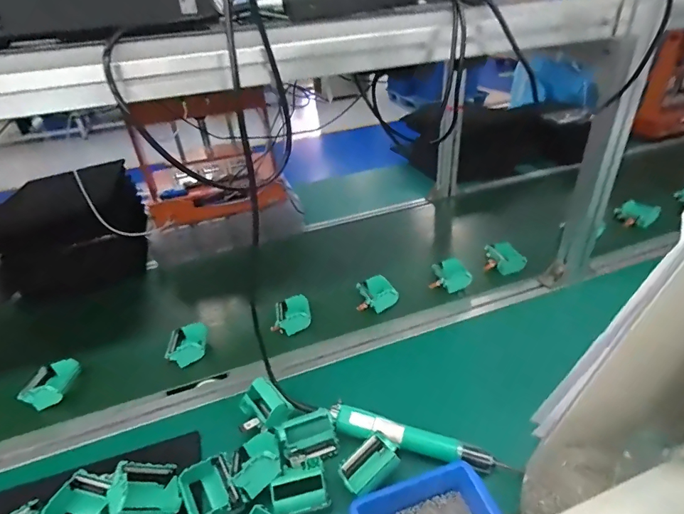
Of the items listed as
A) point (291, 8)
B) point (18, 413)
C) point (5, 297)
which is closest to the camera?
point (291, 8)

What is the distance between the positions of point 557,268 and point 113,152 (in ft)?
3.852

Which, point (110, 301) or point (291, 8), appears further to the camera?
point (110, 301)

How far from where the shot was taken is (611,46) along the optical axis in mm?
598

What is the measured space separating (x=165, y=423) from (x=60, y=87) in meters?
0.469

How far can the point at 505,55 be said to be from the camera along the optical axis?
556 mm

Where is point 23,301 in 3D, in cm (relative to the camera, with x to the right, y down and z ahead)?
(-75.7, 10.5, 94.8)

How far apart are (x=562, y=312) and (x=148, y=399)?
74.0 cm

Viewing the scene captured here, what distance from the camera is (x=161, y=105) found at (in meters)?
0.845

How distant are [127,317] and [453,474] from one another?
2.677ft

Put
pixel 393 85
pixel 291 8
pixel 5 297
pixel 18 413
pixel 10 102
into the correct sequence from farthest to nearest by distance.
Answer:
pixel 393 85 → pixel 5 297 → pixel 18 413 → pixel 291 8 → pixel 10 102

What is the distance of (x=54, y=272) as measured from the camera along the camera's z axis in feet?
3.108

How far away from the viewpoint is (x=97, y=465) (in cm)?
54.9

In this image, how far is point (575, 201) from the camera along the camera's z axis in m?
0.729

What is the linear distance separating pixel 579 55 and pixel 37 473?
3.381 ft

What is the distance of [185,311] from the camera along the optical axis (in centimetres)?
84.0

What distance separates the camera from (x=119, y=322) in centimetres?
94.6

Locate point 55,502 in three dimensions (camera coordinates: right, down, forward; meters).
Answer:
(-0.336, 0.288, 0.468)

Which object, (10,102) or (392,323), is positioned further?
(392,323)

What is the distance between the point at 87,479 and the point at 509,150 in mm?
1204

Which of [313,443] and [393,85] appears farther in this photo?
[393,85]

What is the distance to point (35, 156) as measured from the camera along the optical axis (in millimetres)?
972

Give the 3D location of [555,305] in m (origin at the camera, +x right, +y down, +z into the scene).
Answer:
(0.402, 0.090, 0.751)
